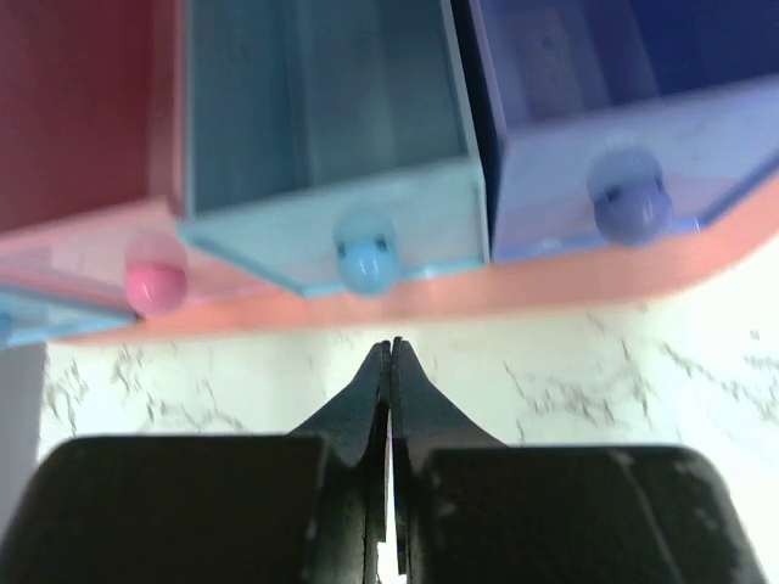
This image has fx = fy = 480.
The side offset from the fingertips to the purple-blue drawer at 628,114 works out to 1.8 in to the right.
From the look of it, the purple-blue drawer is 3.6 in from the camera.
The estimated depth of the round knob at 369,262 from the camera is 5.4 in.
